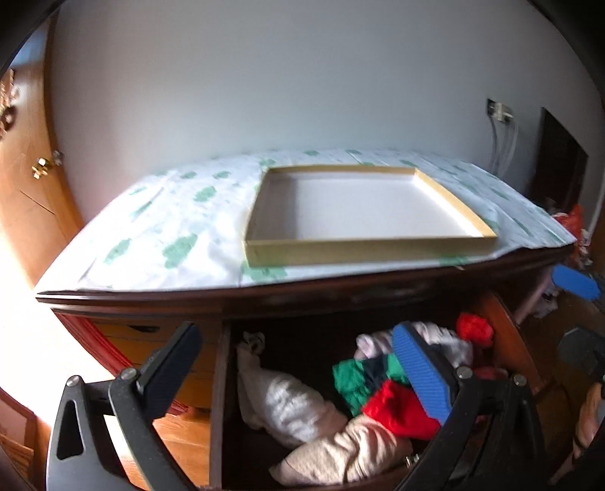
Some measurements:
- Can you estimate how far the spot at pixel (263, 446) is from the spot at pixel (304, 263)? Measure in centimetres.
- 20.5 cm
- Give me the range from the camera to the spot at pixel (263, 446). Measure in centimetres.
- 18.8 cm
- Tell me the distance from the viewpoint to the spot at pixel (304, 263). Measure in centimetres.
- 20.9 cm
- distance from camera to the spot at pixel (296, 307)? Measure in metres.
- 0.204 m
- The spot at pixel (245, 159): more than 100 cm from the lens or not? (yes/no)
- No
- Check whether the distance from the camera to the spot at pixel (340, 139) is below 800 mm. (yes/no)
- Yes
